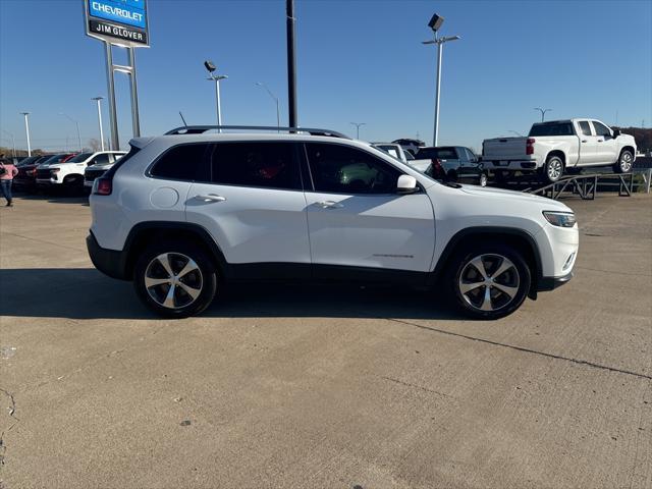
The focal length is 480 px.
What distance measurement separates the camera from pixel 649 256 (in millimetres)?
7609

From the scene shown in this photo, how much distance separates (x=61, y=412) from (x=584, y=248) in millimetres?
8181

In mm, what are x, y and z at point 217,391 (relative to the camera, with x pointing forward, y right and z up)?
(3219, -734, -996)

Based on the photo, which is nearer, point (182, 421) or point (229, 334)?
point (182, 421)

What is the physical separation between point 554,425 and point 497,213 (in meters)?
1.98

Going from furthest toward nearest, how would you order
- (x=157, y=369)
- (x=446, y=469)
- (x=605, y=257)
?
(x=605, y=257) > (x=157, y=369) > (x=446, y=469)

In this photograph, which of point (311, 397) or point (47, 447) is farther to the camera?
point (311, 397)

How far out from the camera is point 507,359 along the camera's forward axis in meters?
3.71

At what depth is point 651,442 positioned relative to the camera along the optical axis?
2.64 metres

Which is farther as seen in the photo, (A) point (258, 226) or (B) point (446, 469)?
(A) point (258, 226)

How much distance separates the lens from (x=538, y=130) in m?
14.8

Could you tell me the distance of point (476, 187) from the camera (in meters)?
4.71

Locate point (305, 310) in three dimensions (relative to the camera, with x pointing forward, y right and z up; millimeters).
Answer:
(4820, -212, -666)

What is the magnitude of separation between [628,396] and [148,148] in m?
4.37

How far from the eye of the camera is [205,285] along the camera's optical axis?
4461 mm

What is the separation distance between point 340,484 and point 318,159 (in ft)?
9.43

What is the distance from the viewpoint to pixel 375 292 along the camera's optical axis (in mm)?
5426

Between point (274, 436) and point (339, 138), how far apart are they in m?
2.83

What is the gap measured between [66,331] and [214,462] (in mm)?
2550

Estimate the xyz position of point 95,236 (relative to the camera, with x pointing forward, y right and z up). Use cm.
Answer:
(460, -223, 7)

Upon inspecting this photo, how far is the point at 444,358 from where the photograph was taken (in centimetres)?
372

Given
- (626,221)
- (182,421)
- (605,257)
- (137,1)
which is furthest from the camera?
(137,1)

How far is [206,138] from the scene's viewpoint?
14.8 feet
